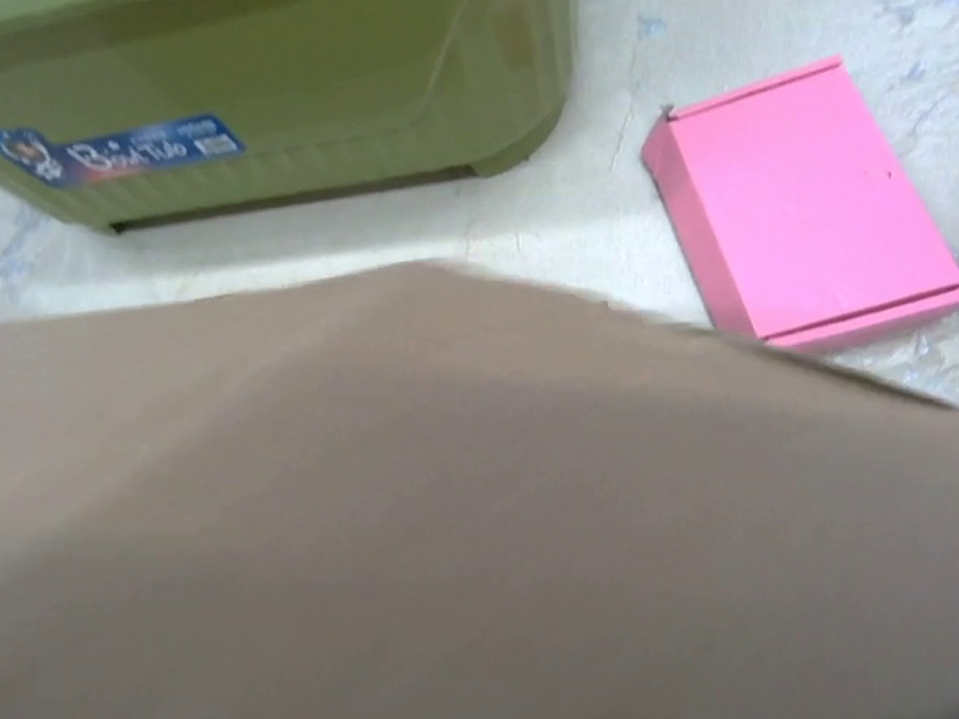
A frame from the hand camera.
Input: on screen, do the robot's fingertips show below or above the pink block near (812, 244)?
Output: below
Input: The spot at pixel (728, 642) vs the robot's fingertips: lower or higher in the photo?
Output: lower
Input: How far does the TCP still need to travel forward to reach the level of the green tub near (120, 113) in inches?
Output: 7.8 inches
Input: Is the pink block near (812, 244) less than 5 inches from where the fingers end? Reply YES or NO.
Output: NO
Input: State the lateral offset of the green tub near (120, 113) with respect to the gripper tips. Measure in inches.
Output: left 6.1 inches
